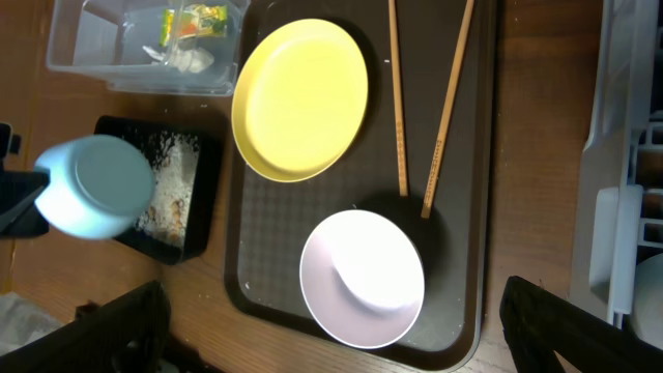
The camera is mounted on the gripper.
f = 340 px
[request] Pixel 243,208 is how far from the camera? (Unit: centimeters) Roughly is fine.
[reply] 43 cm
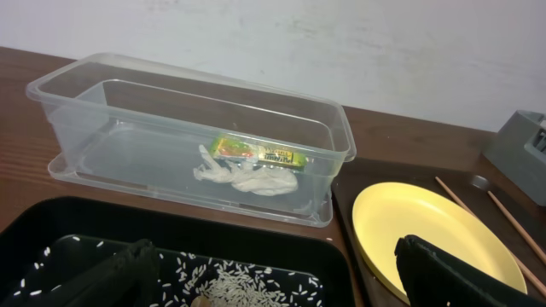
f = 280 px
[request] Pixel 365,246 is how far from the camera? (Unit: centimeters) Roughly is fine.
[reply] 30 cm
